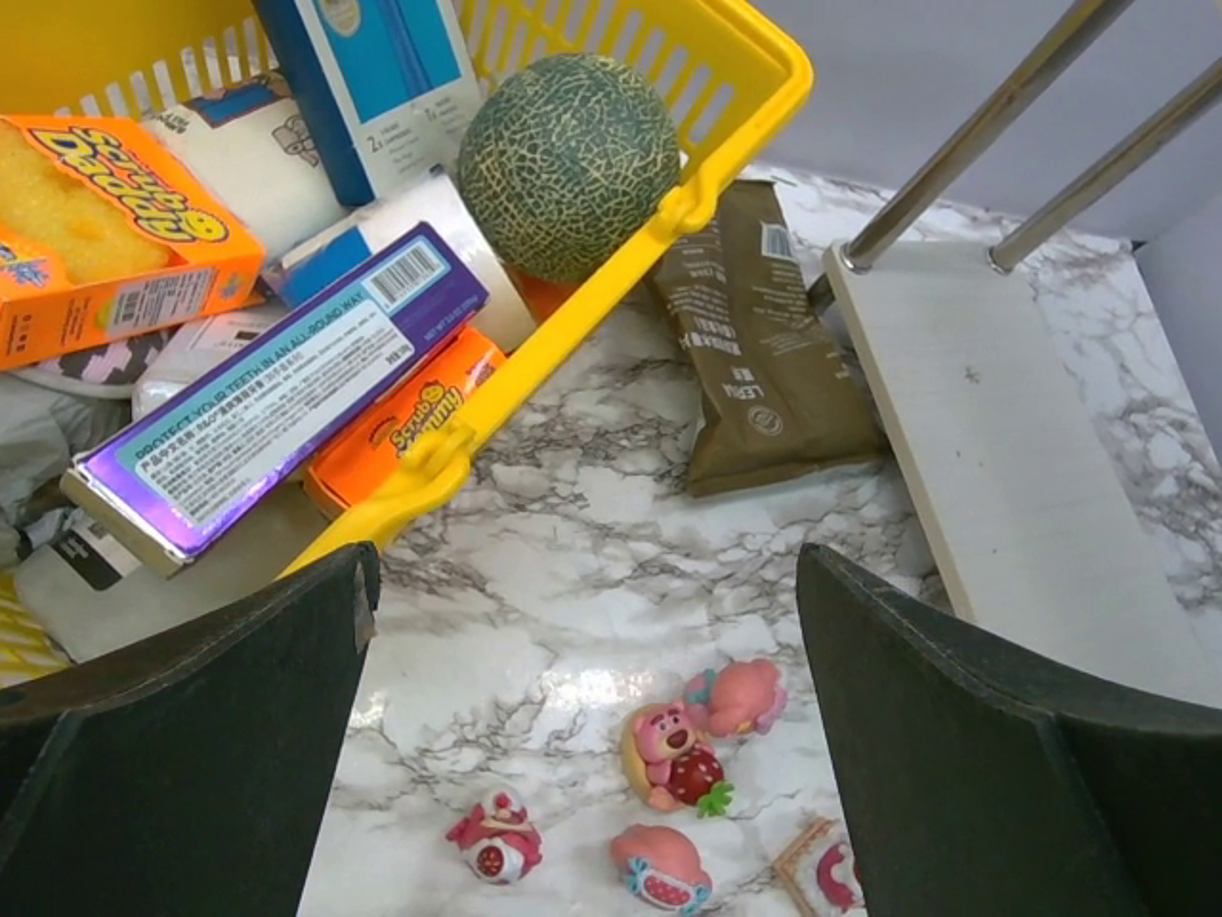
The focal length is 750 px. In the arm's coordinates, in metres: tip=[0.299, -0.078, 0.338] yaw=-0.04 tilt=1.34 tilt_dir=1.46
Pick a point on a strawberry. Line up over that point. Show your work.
Strawberry: at (697, 784)
Where the gripper would land: (426, 738)
Offset right in the picture ~ 0.145 m
Offset up in the picture ~ -0.024 m
Picture right, in the arm's axes = (cos(yaw), sin(yaw)) = (cos(-0.04), sin(-0.04)) = (0.999, -0.040)
Picture up, in the arm's axes = (-sin(yaw), cos(yaw)) = (0.040, 0.999)
Move = offset right * picture right + offset up * picture up = 0.145 * (0.999, -0.040) + (-0.024) * (0.040, 0.999) = (0.144, -0.030) m
New position = tip + move = (0.299, -0.078) + (0.144, -0.030) = (0.443, -0.108) m
Length of the move = sqrt(0.144**2 + (-0.030)**2) = 0.147 m
Already lined up (within 0.02 m)? 0.147 >= 0.02, so no
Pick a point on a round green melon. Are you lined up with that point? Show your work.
Round green melon: at (569, 151)
Where the gripper would land: (426, 738)
Offset right in the picture ~ 0.020 m
Offset up in the picture ~ 0.246 m
Picture right, in the arm's axes = (cos(yaw), sin(yaw)) = (cos(-0.04), sin(-0.04)) = (0.999, -0.040)
Picture up, in the arm's axes = (-sin(yaw), cos(yaw)) = (0.040, 0.999)
Move = offset right * picture right + offset up * picture up = 0.020 * (0.999, -0.040) + 0.246 * (0.040, 0.999) = (0.030, 0.245) m
New position = tip + move = (0.299, -0.078) + (0.030, 0.245) = (0.329, 0.167) m
Length of the move = sqrt(0.030**2 + 0.245**2) = 0.247 m
Lined up (within 0.02 m)? 0.247 >= 0.02, so no
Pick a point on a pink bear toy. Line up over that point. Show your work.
Pink bear toy: at (739, 698)
Where the gripper would land: (426, 738)
Offset right in the picture ~ 0.172 m
Offset up in the picture ~ 0.023 m
Picture right, in the arm's axes = (cos(yaw), sin(yaw)) = (cos(-0.04), sin(-0.04)) = (0.999, -0.040)
Picture up, in the arm's axes = (-sin(yaw), cos(yaw)) = (0.040, 0.999)
Move = offset right * picture right + offset up * picture up = 0.172 * (0.999, -0.040) + 0.023 * (0.040, 0.999) = (0.173, 0.016) m
New position = tip + move = (0.299, -0.078) + (0.173, 0.016) = (0.472, -0.062) m
Length of the move = sqrt(0.173**2 + 0.016**2) = 0.174 m
Already lined up (within 0.02 m)? 0.174 >= 0.02, so no
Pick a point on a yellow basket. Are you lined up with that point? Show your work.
Yellow basket: at (732, 77)
Where the gripper would land: (426, 738)
Offset right in the picture ~ 0.103 m
Offset up in the picture ~ 0.312 m
Picture right, in the arm's axes = (cos(yaw), sin(yaw)) = (cos(-0.04), sin(-0.04)) = (0.999, -0.040)
Picture up, in the arm's axes = (-sin(yaw), cos(yaw)) = (0.040, 0.999)
Move = offset right * picture right + offset up * picture up = 0.103 * (0.999, -0.040) + 0.312 * (0.040, 0.999) = (0.115, 0.308) m
New position = tip + move = (0.299, -0.078) + (0.115, 0.308) = (0.414, 0.230) m
Length of the move = sqrt(0.115**2 + 0.308**2) = 0.329 m
Lined up (within 0.02 m)? 0.329 >= 0.02, so no
